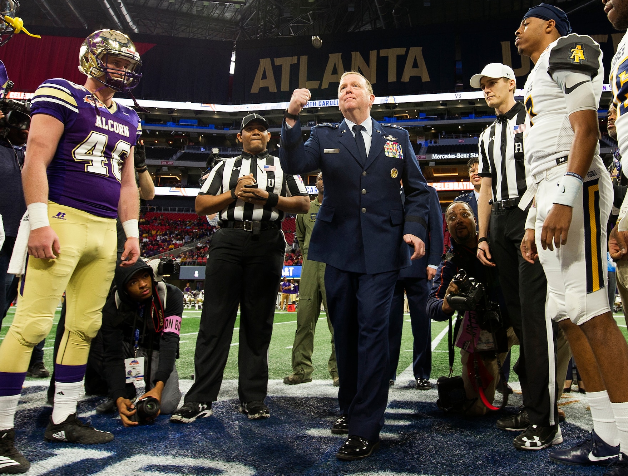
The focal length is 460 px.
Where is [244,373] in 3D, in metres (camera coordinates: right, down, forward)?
(-0.49, 0.95, 3.29)

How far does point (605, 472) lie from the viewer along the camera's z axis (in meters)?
1.87

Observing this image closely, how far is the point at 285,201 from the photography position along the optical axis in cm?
334

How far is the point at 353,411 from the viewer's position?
8.00 ft

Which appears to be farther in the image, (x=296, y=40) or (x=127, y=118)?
(x=296, y=40)

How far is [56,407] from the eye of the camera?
2.53 m

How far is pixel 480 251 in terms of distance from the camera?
122 inches

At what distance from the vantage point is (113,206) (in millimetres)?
2661

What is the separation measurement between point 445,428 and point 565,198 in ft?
5.09

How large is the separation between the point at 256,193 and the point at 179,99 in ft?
120

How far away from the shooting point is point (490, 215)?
3111mm

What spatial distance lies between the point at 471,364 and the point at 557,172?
1427 millimetres

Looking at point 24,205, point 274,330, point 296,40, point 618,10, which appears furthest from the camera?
point 296,40

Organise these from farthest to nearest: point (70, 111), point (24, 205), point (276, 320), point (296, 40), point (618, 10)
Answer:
point (296, 40), point (276, 320), point (24, 205), point (70, 111), point (618, 10)

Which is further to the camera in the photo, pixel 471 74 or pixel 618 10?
pixel 471 74

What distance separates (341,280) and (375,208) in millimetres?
462

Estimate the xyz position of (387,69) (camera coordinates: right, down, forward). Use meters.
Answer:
(5.12, -11.76, 32.15)

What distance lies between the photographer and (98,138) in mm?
2583

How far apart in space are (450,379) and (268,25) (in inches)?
1391

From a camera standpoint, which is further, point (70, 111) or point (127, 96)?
point (127, 96)

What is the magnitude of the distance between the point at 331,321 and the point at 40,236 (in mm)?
1742

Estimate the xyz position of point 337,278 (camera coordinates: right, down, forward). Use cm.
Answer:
(14, 24, 270)

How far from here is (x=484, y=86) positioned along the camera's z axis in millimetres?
3388
